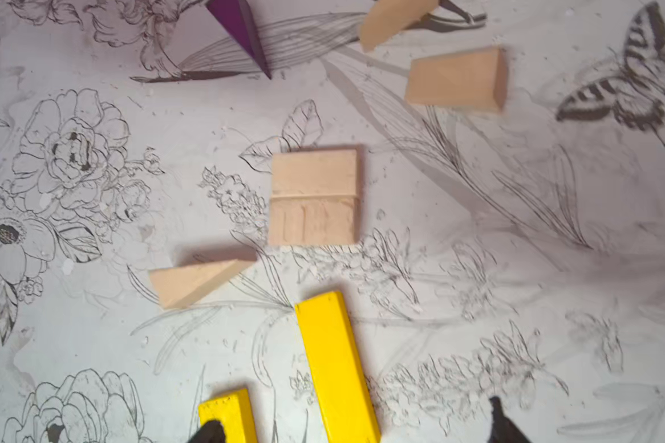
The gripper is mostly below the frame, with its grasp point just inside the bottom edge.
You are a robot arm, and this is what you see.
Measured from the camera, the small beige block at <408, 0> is 10 inches away.
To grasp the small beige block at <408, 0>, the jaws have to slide right.
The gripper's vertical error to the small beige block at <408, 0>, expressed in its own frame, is 4 inches up.
